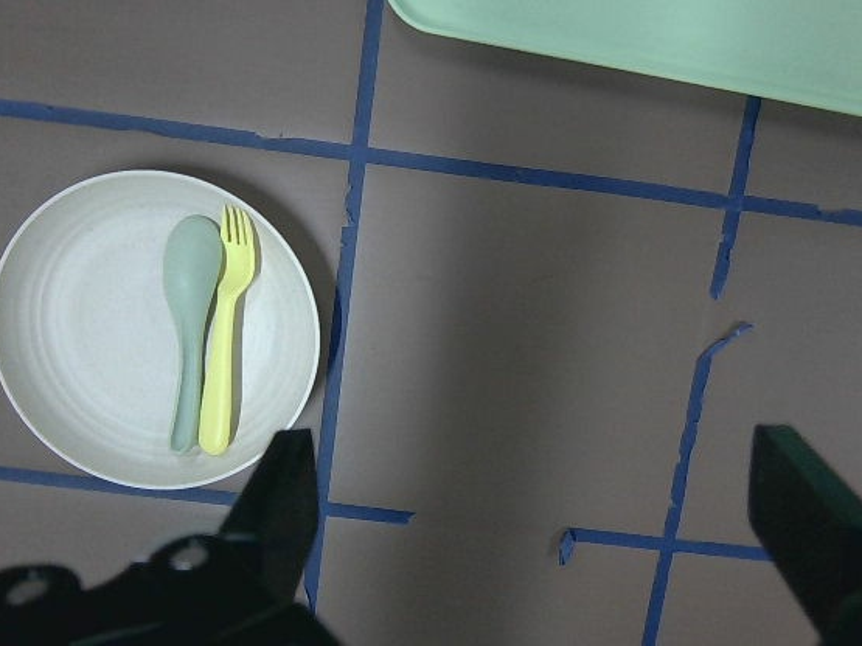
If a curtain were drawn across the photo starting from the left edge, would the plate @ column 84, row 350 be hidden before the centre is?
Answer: yes
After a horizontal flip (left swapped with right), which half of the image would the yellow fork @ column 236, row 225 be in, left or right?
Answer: right
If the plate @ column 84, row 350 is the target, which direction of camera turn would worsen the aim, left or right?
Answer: right
